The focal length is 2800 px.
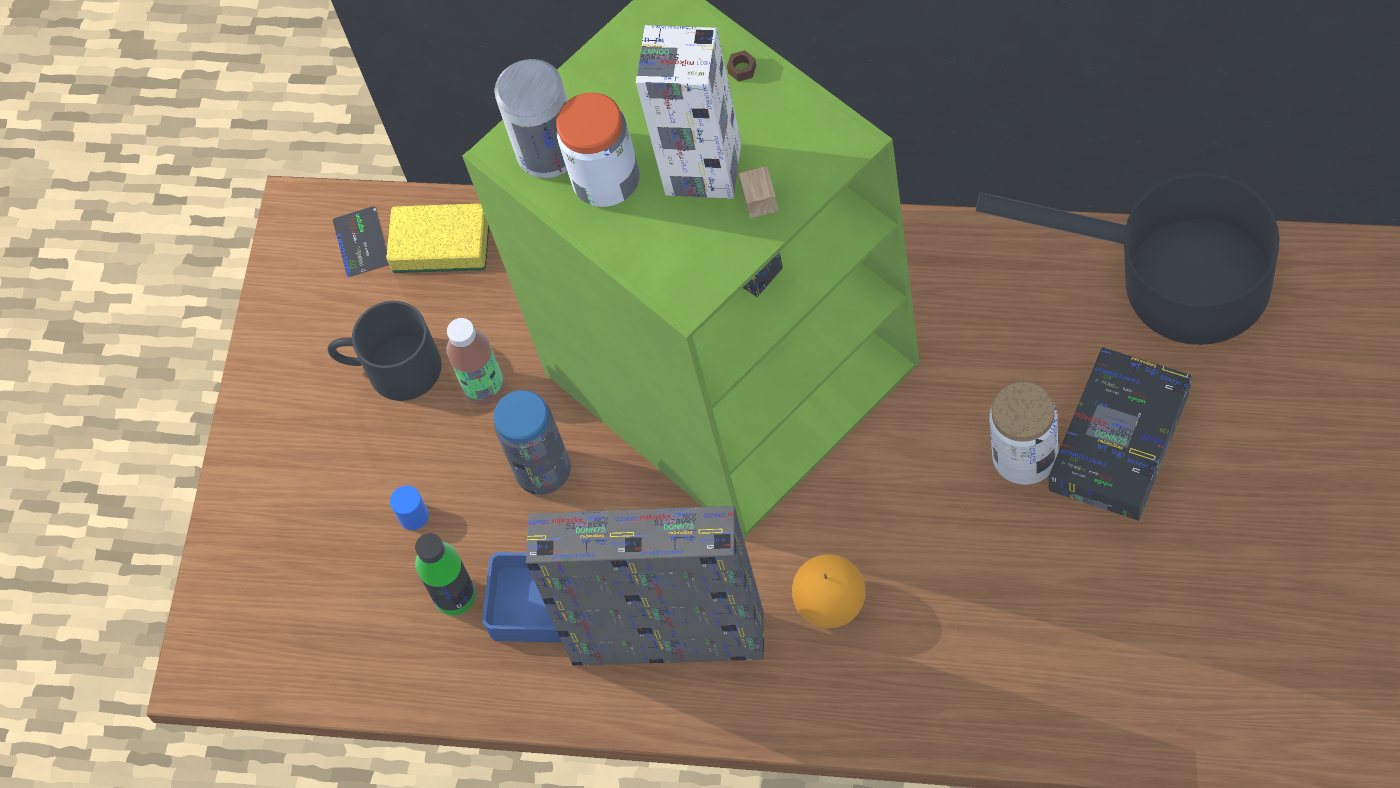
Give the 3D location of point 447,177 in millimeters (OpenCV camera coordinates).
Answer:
(-364, -312, 4038)

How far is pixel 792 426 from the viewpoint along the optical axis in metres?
3.16

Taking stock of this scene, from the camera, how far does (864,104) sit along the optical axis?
12.215 feet

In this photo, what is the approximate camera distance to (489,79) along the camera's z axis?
378.5cm

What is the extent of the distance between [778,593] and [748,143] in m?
0.56

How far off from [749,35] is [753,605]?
0.60 metres

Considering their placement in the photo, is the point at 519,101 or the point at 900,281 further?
the point at 900,281

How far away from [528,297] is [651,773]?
3.285 ft

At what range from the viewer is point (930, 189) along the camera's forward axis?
389.8 cm

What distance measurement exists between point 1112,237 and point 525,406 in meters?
0.68

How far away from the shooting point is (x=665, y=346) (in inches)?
108.97

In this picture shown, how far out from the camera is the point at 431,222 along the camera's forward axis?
3315 mm

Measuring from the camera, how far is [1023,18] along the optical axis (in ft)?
11.48

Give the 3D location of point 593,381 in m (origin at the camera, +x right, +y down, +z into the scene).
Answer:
(-0.118, -0.014, 3.094)

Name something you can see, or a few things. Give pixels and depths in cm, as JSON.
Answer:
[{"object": "pot", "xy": [1182, 253], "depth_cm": 320.3}]

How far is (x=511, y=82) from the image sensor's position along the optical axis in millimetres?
2702

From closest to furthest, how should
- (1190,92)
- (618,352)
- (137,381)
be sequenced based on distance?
(618,352) → (1190,92) → (137,381)
